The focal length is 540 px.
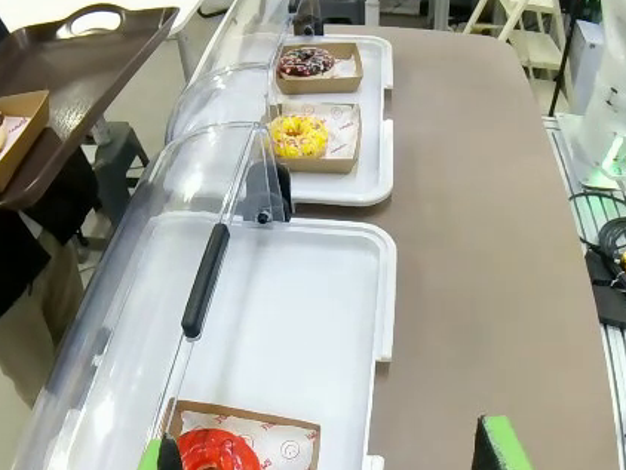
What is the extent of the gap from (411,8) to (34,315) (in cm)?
286.8

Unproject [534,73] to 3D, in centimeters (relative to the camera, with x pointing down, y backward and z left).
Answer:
(-73.7, -221.4, -99.8)

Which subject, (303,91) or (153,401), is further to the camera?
(303,91)

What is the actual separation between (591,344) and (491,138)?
36.8 centimetres

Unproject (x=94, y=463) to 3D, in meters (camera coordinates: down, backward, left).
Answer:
(0.140, -0.292, 0.135)

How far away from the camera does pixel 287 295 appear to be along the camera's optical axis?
584 mm

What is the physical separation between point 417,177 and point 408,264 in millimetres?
157

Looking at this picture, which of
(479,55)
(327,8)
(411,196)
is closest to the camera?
(411,196)

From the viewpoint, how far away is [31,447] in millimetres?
315

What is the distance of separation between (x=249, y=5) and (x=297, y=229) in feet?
1.125

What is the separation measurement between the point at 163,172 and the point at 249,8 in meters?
0.348

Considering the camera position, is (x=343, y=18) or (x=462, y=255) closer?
(x=462, y=255)

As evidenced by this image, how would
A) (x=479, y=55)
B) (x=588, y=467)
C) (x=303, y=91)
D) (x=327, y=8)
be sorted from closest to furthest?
(x=588, y=467) < (x=303, y=91) < (x=479, y=55) < (x=327, y=8)

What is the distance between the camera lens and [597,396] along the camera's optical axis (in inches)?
19.40

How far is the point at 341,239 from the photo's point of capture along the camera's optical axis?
62.4 centimetres

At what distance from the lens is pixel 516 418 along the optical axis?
48.2 cm

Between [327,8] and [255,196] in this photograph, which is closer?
[255,196]

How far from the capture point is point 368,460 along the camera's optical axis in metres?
0.437

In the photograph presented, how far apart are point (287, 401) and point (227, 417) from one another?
63 mm

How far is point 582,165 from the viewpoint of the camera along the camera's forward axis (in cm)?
95.8

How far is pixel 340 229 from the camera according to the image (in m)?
0.626

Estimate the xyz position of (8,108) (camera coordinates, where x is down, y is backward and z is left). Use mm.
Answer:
(-133, -471, 303)

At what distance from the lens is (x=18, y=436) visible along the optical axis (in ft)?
4.465
